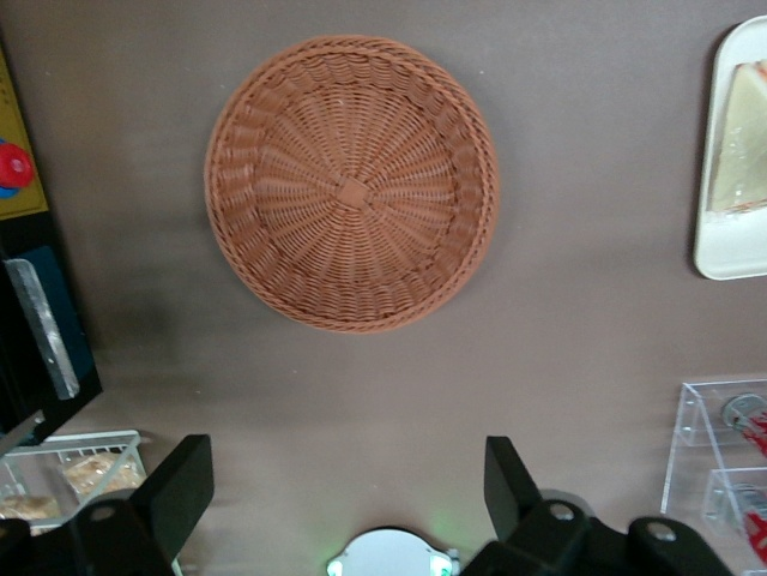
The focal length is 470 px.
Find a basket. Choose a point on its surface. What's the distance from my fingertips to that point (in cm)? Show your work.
Where the fingertips would meet: pixel (352, 443), depth ~ 16.3 cm
Basket: pixel (351, 198), depth ~ 50.2 cm
Forward = object depth - fingertip depth = 50.2 - 16.3 = 33.9 cm
Right of the fingertips ~ -2.6 cm
Down from the fingertips ~ -15.5 cm
Total distance = sqrt(forward**2 + right**2 + down**2) = sqrt(33.9**2 + (-2.6)**2 + (-15.5)**2) = 37.4 cm
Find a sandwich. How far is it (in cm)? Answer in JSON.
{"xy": [742, 150], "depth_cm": 47.6}
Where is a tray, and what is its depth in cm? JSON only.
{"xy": [719, 258], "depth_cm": 52.7}
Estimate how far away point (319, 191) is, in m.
0.50
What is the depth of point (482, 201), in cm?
46.3
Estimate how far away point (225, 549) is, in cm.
71.9
